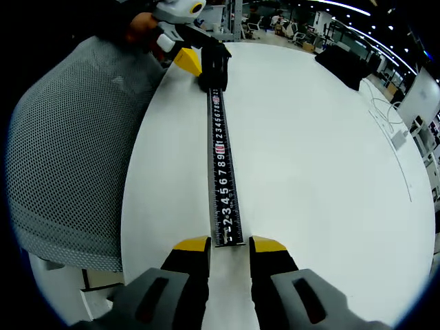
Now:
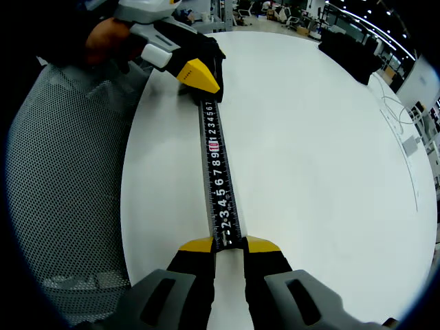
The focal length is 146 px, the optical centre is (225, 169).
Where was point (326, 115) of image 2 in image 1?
[312, 106]
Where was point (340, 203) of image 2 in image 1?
[324, 169]
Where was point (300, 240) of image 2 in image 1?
[287, 192]
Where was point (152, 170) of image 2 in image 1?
[165, 132]
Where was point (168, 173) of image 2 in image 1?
[179, 134]
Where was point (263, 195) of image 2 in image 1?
[254, 152]
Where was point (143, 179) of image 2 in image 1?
[156, 138]
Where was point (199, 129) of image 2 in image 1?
[206, 107]
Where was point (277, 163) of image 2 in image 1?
[266, 132]
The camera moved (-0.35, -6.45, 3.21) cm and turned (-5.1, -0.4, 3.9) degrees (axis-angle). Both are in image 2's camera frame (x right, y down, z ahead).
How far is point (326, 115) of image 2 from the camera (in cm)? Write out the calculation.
In image 1: (312, 106)
Lens distortion: too large to triangulate
Estimated depth ≈ 18.1 cm
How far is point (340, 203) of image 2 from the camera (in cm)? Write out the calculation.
In image 1: (324, 169)
Lens distortion: too large to triangulate
Estimated depth ≈ 13.0 cm
